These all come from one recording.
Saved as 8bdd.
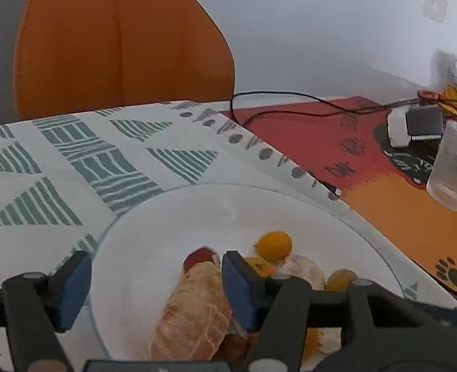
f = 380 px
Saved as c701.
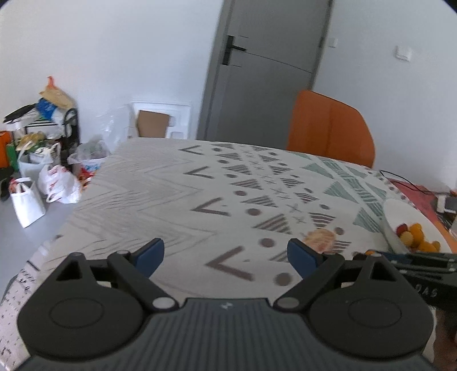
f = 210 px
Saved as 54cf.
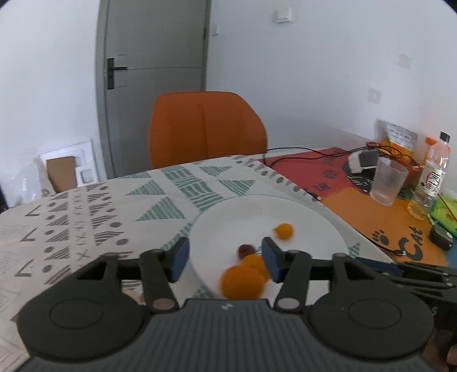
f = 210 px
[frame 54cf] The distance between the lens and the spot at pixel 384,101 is 57.4 cm.
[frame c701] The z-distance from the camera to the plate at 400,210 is 31.5 cm.
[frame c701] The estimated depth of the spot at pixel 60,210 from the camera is 101.2 cm.
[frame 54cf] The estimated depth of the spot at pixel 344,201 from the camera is 41.9 cm.
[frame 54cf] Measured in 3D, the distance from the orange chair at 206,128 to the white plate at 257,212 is 54.9 cm.
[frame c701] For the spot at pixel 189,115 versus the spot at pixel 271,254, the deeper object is the spot at pixel 189,115.
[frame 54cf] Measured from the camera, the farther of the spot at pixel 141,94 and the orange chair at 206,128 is the spot at pixel 141,94.
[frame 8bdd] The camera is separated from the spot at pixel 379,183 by 46.7 cm.
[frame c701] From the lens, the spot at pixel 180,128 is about 154.6 cm away.
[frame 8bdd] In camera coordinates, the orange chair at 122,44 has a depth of 69.7 cm.
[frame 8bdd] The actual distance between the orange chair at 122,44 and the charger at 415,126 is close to 57.2 cm.
